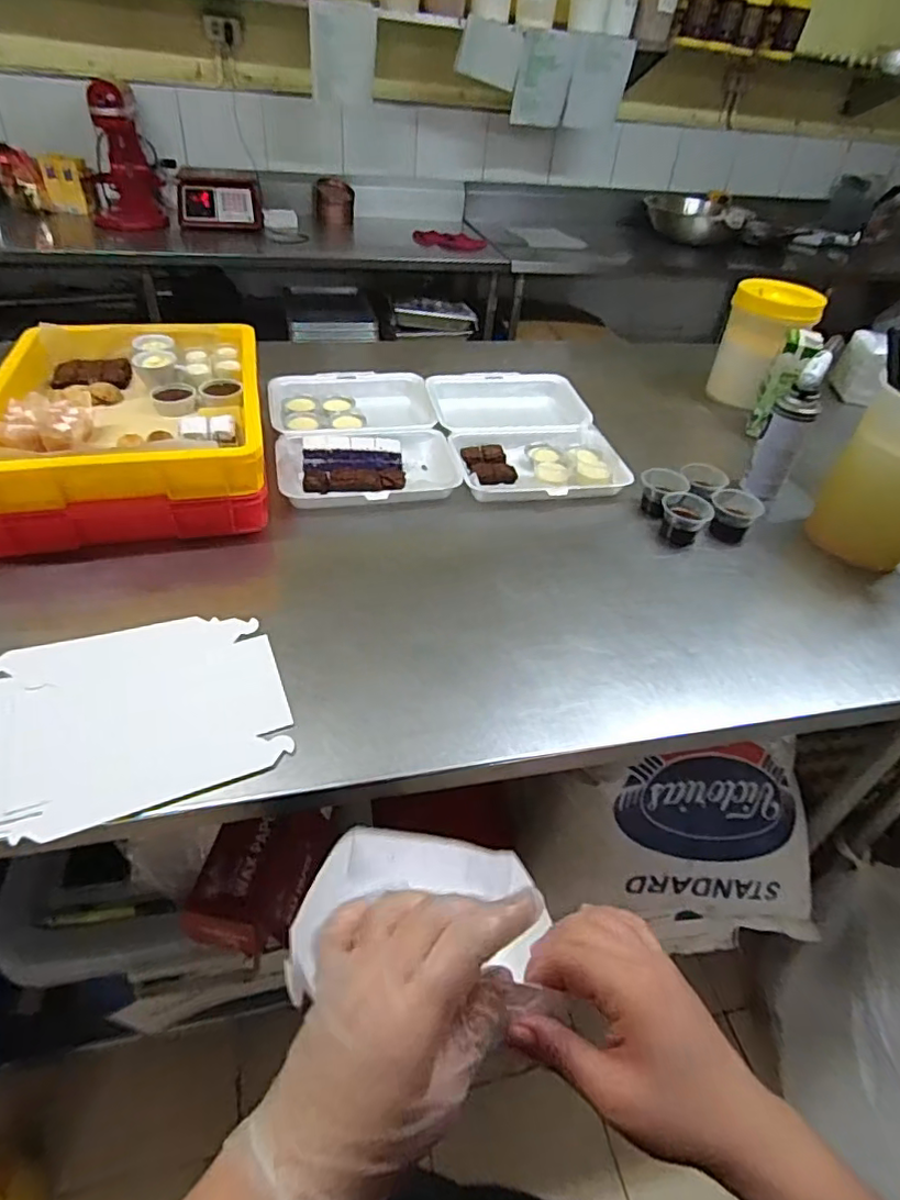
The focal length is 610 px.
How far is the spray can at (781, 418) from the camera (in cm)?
97.2
